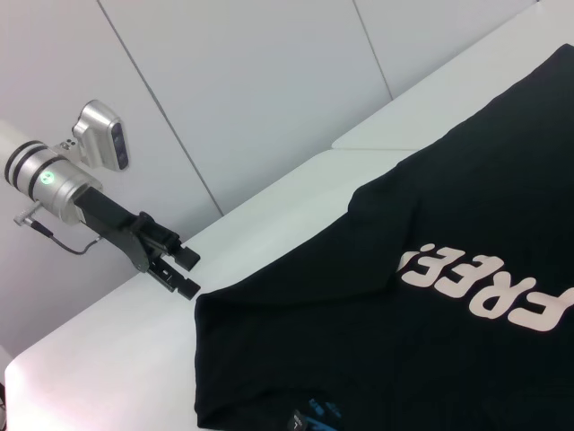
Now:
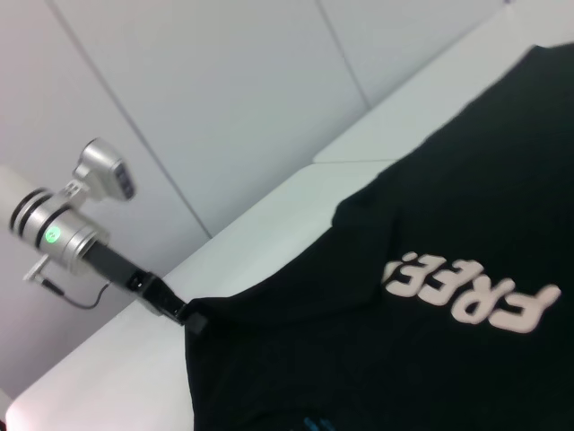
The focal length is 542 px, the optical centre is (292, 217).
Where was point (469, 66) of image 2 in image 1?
[499, 63]
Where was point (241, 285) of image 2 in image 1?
[251, 264]
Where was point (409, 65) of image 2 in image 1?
[437, 57]
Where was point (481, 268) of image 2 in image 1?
[502, 263]
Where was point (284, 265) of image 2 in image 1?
[297, 247]
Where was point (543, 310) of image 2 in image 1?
[565, 309]
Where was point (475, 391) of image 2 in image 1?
[490, 386]
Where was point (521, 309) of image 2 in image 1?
[542, 307]
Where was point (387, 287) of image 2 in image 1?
[403, 277]
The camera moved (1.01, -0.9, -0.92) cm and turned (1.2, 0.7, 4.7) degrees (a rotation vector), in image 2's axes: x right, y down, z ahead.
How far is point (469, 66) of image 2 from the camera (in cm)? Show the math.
Match in image 1: (499, 63)
Lens distortion: small
With the camera's turn undone = (499, 63) rotated by (-1.2, -0.7, -4.7) degrees = (478, 60)
Disparity in x = 478 - 469 = 9 px, too small to triangulate
Estimated depth ≈ 93.1 cm
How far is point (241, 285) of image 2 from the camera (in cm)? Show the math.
Match in image 1: (251, 264)
Lens distortion: small
With the camera's turn undone = (251, 264) rotated by (-1.2, -0.7, -4.7) degrees = (249, 279)
Disparity in x = 249 - 241 = 8 px, too small to triangulate
Estimated depth ≈ 66.9 cm
